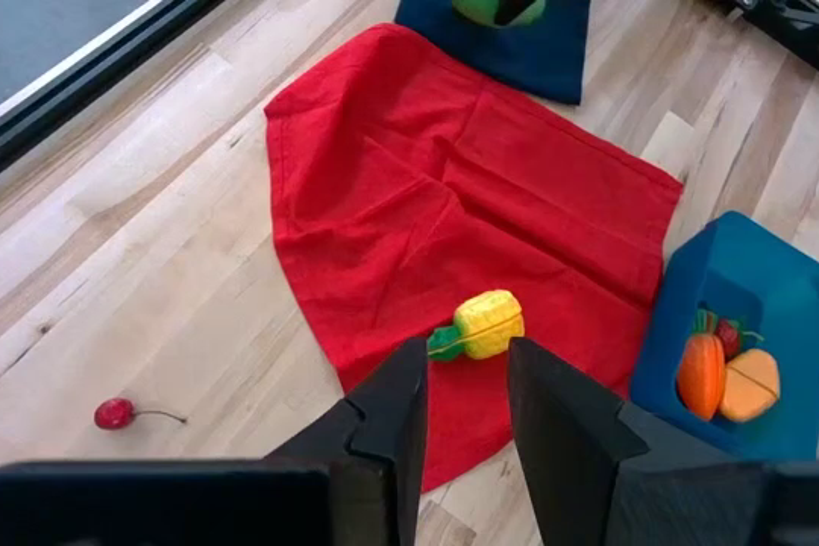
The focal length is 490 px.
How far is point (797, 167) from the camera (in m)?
0.544
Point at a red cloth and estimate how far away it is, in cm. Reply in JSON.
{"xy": [452, 197], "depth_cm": 42.0}
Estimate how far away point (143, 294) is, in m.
0.364
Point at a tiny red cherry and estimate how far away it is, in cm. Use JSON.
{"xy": [116, 411], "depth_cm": 32.6}
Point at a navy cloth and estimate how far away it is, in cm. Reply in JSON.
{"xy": [530, 55], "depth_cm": 50.4}
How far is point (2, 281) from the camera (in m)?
0.347
